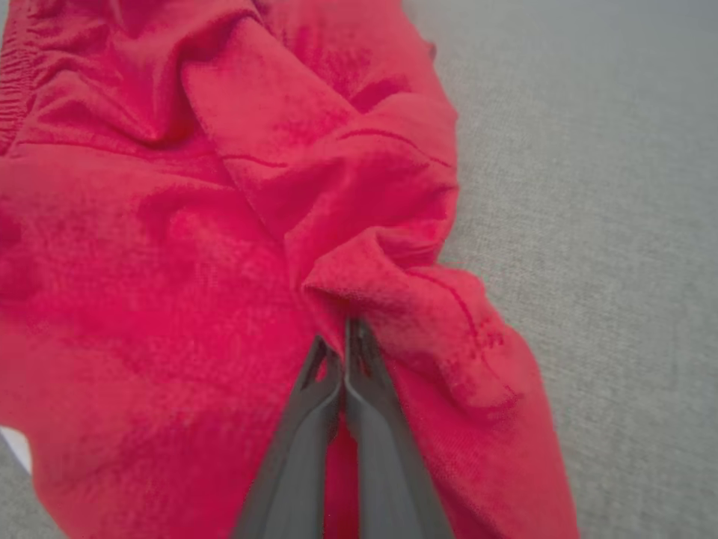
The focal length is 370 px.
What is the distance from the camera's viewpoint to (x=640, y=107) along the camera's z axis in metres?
0.161

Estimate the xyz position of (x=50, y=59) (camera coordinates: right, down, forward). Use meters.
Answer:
(-0.133, -0.091, 0.154)

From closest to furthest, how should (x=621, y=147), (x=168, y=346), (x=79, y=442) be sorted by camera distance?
(x=79, y=442)
(x=168, y=346)
(x=621, y=147)

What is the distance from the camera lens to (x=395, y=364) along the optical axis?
9.9 centimetres

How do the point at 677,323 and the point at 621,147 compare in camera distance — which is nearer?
the point at 677,323

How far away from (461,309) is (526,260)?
4.3 centimetres

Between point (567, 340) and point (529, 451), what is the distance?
3.6 centimetres

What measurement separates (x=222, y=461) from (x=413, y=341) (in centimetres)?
5.9

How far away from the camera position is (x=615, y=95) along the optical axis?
167 mm

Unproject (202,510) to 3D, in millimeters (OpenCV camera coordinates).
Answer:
(-40, 61, 86)

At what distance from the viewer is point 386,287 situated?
0.092 meters

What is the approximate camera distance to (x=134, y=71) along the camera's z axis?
0.488ft

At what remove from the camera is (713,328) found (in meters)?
0.108

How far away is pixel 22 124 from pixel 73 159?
5.9cm

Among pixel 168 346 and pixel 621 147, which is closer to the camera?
pixel 168 346

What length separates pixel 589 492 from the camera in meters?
0.089

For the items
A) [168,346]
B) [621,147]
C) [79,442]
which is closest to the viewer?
[79,442]

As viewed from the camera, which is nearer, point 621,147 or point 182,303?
point 182,303

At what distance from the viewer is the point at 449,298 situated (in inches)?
3.71

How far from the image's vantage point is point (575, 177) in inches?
5.57

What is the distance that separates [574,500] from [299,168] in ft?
0.371

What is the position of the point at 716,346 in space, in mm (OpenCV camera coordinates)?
(102, 22, 106)

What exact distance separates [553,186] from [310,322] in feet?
0.329
